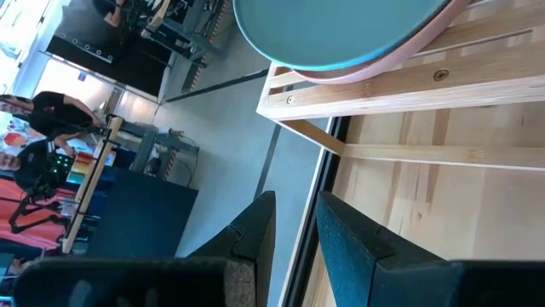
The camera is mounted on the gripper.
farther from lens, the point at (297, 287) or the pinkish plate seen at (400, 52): point at (297, 287)
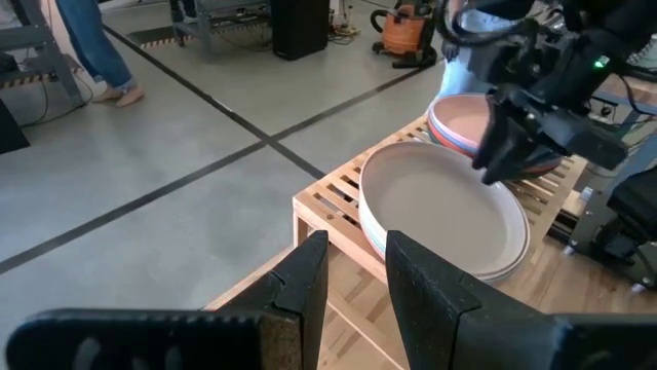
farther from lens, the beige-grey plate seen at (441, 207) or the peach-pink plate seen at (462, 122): peach-pink plate
